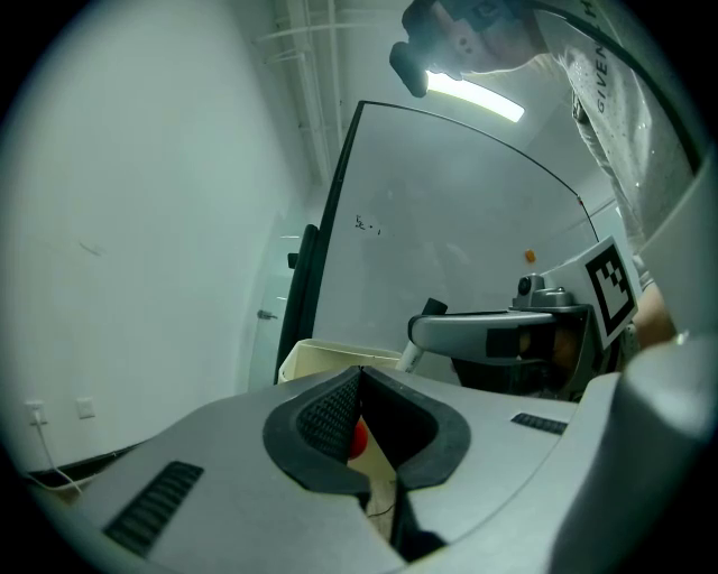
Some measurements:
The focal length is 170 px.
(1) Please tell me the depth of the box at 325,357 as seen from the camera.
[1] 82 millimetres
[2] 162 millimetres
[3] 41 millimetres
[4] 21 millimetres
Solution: [2]
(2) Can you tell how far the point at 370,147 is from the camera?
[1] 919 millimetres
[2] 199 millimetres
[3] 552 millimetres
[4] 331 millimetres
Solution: [4]
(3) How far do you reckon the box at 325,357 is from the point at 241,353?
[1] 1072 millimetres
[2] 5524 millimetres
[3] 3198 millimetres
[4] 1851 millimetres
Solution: [4]
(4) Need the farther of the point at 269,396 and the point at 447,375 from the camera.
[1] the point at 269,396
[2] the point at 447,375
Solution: [2]
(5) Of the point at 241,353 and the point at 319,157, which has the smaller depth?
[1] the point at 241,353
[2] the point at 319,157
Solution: [1]
